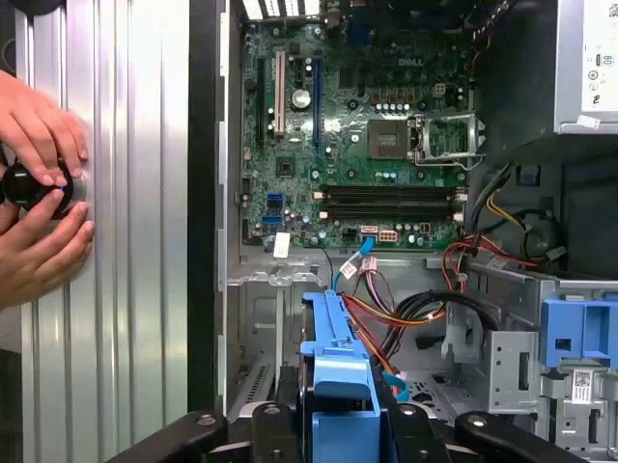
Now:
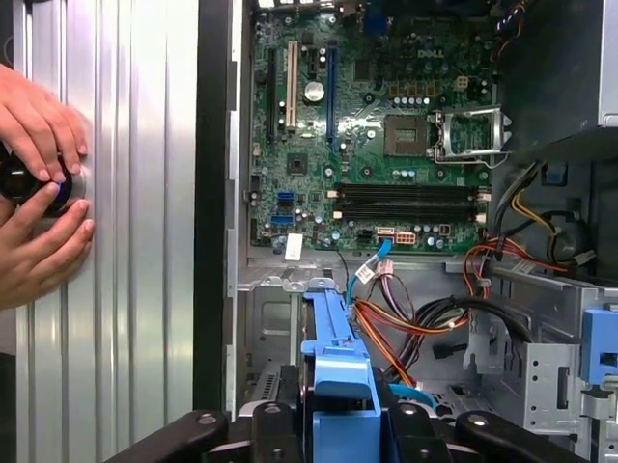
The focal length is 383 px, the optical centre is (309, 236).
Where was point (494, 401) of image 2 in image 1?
[472, 388]
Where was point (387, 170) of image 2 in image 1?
[370, 172]
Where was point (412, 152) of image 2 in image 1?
[394, 155]
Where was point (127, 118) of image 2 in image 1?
[125, 124]
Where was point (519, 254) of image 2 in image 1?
[493, 250]
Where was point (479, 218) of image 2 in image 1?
[456, 217]
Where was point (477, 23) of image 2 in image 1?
[453, 34]
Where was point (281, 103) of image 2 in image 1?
[270, 110]
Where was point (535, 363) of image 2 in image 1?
[498, 349]
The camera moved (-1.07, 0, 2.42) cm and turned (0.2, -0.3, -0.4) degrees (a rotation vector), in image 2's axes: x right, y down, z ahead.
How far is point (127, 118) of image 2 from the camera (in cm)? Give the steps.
In image 1: (125, 124)
Lens distortion: small
Without the rotation = (125, 124) rotated by (-0.2, 0.3, 0.4) degrees = (128, 124)
Shift in y = 124 − 118 = 6 px, too small to triangulate
Depth ≈ 42.0 cm
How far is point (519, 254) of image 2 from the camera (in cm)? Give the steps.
In image 1: (493, 250)
Lens distortion: small
Without the rotation = (493, 250) rotated by (-0.2, 0.3, 0.4) degrees = (495, 253)
Shift in x = 495 − 519 = -24 px
Pixels from centre = 495 − 309 = 186 px
Depth = (focal length × move right − pixels from centre × move ahead) ÷ shift = (383 × (-1.07) − 186 × 2.42) ÷ (-24) = (-409.81 − 450.12) ÷ (-24) = -859.93 ÷ (-24) = 35.8 cm
